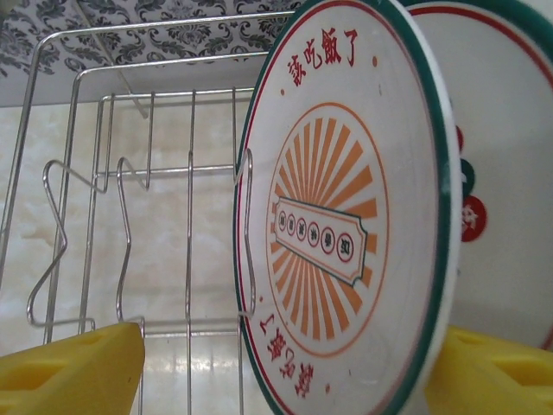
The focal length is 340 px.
Is the round white plate seen at (346, 216) to the gripper's left or to its right? Tell me briefly.
Right, I think.

wrist cam: the round white plate seen at (346, 216) above or below the jaws' center line, how far
Tell me briefly.
A correction of 1.5 centimetres up.

what's the forward distance to the round white plate seen at (346, 216) from the fingertips along the approach axis
Tell me briefly.
4.6 centimetres forward.

